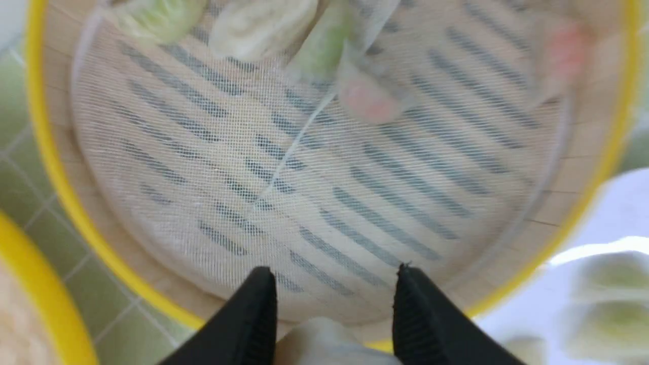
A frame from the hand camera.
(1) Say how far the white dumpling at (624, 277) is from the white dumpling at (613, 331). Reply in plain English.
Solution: 1.2 in or so.
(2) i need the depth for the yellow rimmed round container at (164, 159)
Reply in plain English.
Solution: It's 8.9 in away.
